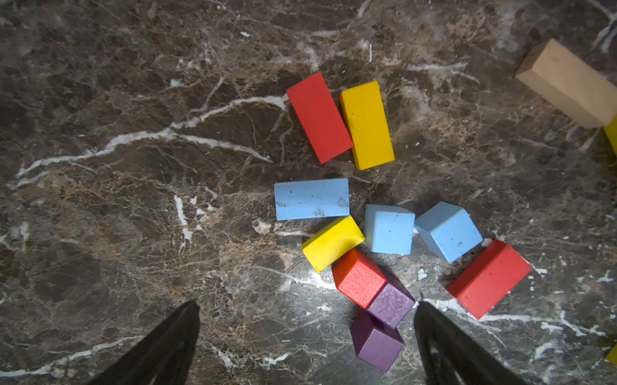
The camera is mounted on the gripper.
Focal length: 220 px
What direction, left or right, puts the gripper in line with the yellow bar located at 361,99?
right
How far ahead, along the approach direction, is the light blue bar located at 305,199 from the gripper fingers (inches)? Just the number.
3.6
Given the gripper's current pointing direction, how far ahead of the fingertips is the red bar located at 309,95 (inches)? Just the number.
4.6
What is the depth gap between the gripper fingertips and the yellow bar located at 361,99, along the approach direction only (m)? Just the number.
0.116
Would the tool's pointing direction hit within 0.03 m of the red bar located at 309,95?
No
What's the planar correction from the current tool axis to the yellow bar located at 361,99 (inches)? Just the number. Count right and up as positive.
[1.6, 2.9]
